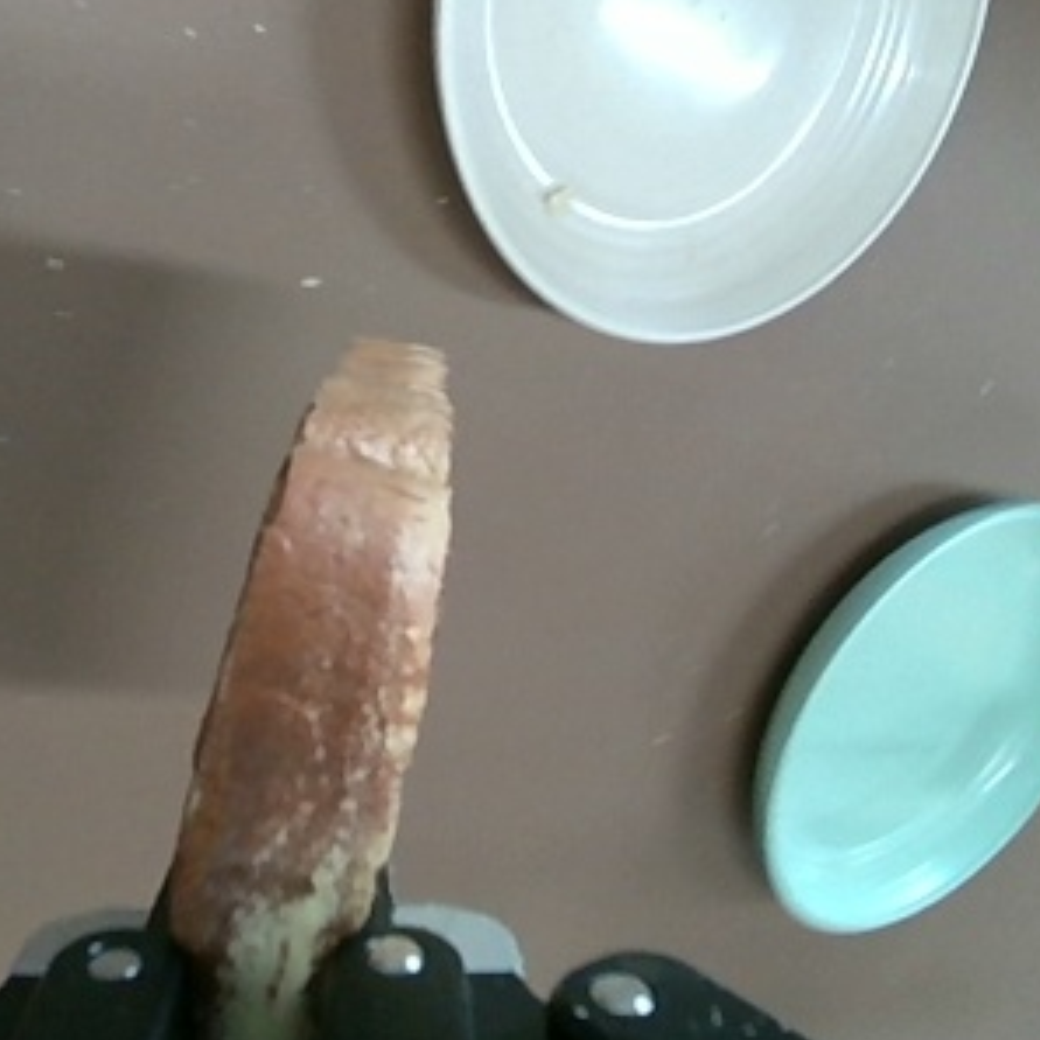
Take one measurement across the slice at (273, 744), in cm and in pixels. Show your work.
Actual size: about 1.8 cm
Endpoints: (200, 728), (402, 774)
Size in pixels = sqrt((402 - 200)^2 + (774 - 728)^2) = 207 px
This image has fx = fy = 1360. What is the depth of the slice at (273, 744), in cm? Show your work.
Distance = focal length * actual size / size in pixels = 1360 * 1.8 / 207 = 11.8 cm
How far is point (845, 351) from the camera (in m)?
0.491
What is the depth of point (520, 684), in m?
0.466
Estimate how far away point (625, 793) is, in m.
0.514
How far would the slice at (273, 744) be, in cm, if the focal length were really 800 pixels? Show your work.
Distance = focal length * actual size / size in pixels = 800 * 1.8 / 207 = 7.0 cm
